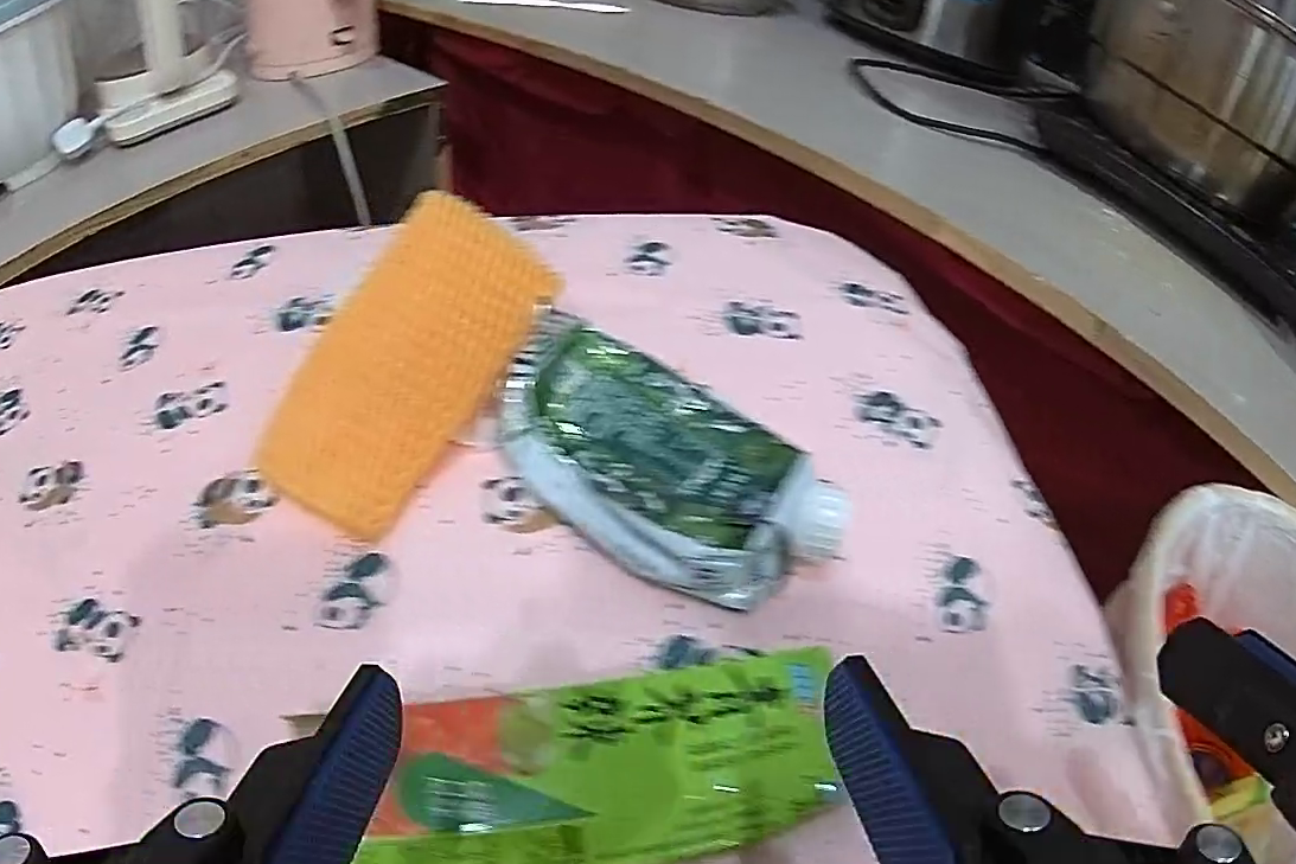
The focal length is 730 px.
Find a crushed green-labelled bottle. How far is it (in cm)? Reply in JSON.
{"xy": [665, 465], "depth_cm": 26.3}
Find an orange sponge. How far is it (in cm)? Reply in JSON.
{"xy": [397, 368], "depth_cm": 26.2}
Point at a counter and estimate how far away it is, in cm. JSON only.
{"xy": [938, 109], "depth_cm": 52.4}
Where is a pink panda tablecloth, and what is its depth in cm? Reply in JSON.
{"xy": [14, 606], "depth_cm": 21.4}
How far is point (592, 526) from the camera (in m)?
0.254
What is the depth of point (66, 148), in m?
0.481
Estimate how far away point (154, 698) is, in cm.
20.1
